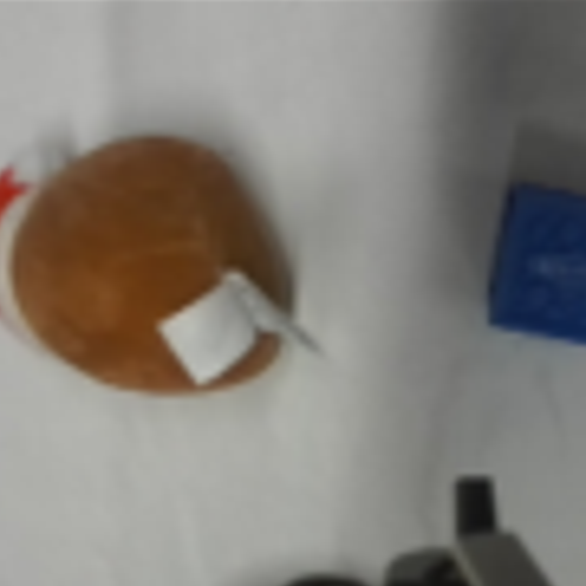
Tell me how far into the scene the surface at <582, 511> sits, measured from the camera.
Around 35.4 cm
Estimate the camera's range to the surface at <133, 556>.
Around 40.4 cm
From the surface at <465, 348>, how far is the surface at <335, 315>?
Around 6.2 cm
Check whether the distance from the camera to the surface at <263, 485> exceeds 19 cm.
Yes
